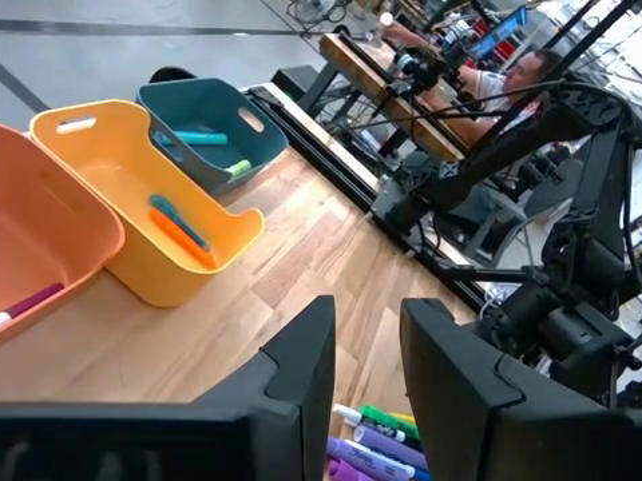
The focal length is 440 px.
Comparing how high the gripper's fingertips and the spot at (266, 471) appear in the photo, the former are higher.
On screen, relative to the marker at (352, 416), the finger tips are higher.
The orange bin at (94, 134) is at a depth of 44 cm.
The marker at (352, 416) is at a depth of 46 cm.
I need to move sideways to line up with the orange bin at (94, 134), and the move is 26 cm left.
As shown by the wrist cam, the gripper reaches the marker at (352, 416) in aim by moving down.
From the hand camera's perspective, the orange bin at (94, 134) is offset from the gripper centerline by 1 cm up.
